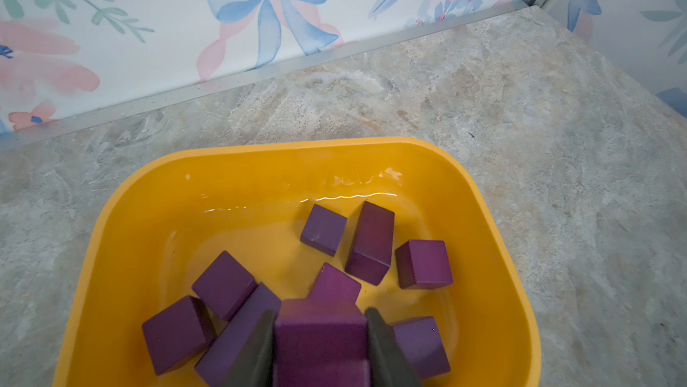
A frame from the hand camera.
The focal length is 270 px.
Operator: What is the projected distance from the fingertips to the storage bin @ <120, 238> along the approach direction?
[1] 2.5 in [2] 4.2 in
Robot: 1
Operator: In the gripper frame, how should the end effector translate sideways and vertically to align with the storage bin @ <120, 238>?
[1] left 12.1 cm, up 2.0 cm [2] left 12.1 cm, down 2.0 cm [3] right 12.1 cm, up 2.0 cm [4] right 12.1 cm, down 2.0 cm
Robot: 2
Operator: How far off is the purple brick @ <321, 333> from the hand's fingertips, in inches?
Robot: 0.8 in
